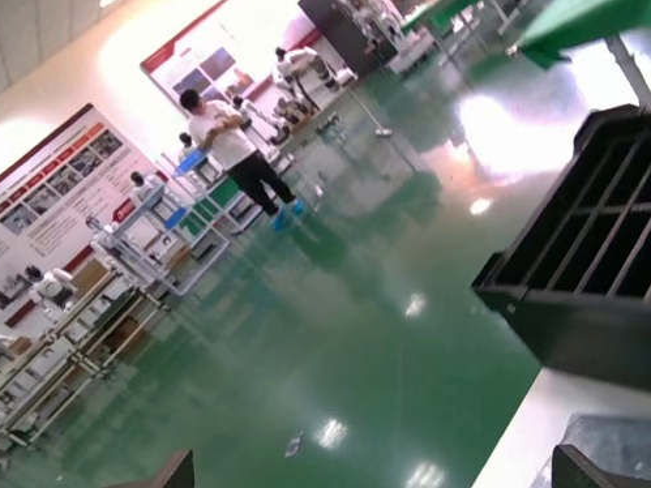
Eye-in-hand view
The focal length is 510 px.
> Distance of the point at <174, 48> relative to the point at <72, 462>?
A: 10.79 metres
B: 5.58 metres
B
> Report the depth value at the point at <174, 48>.
A: 7.52 metres
B: 4.21 metres
C: 13.44 metres
A
> What distance separates the point at <436, 236> from the point at <34, 196>?
A: 6.08 metres
B: 10.21 metres
A
> Any idea how far the point at <136, 110> is from the point at <527, 165>?
A: 17.16 metres
B: 10.26 metres
C: 3.67 metres
D: 6.13 metres
D
